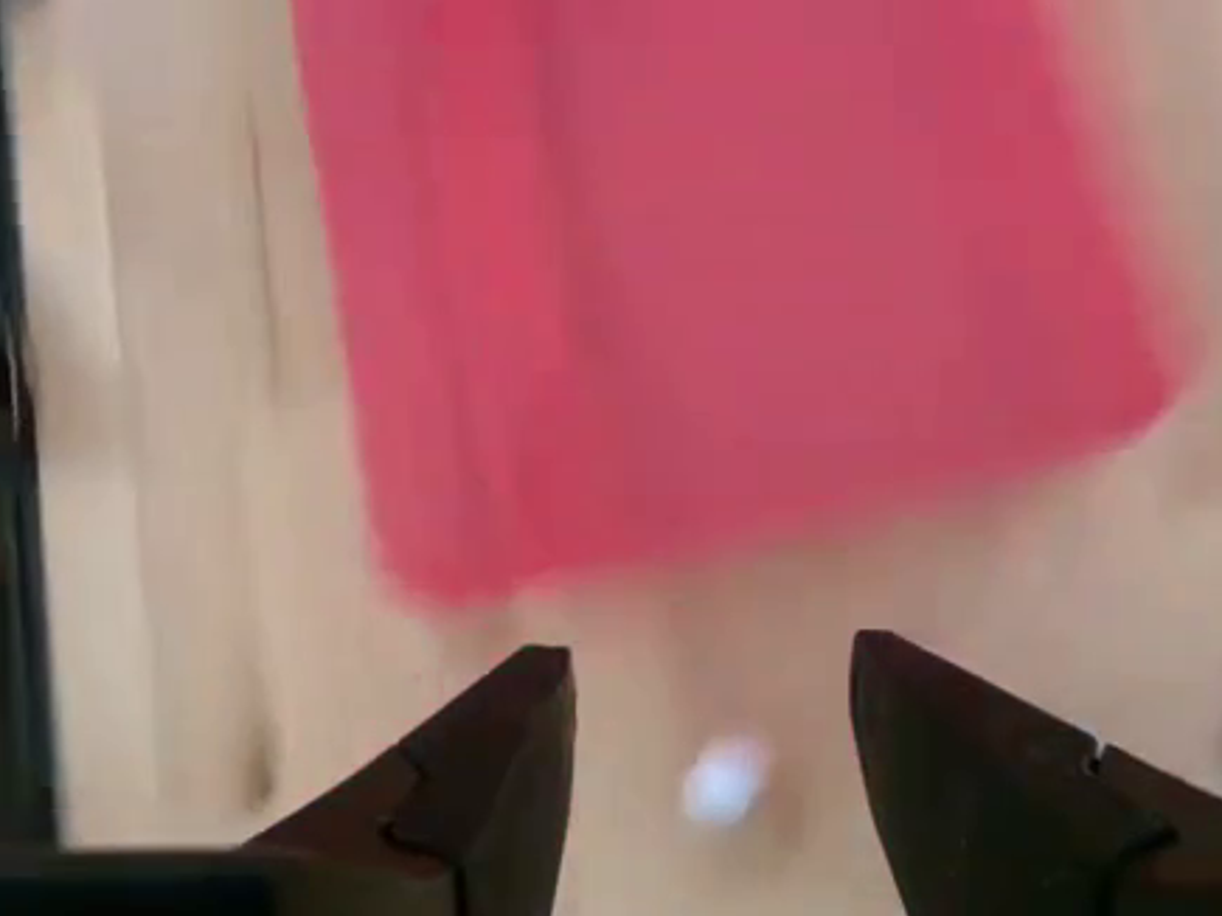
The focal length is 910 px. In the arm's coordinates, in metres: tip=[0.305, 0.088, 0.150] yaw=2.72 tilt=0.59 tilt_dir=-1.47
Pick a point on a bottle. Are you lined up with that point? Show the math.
Bottle: at (726, 779)
Spot straight below the gripper: (840, 652)
Gap right in the picture ≈ -0.032 m
Gap up in the picture ≈ -0.035 m
Picture right, in the arm's axes = (cos(yaw), sin(yaw)) = (cos(2.72), sin(2.72)) = (-0.912, 0.409)
Picture up, in the arm's axes = (-sin(yaw), cos(yaw)) = (-0.409, -0.912)
Move = gap right × picture right + gap up × picture up = -0.032 × (-0.912, 0.409) + (-0.035) × (-0.409, -0.912) = (0.043, 0.019) m
Target = tip + move = (0.305, 0.088) + (0.043, 0.019) = (0.348, 0.107) m
Length of the move = √(0.043² + 0.019²) = 0.047 m
Lined up (within 0.02 m)? 0.047 ≥ 0.02, so no
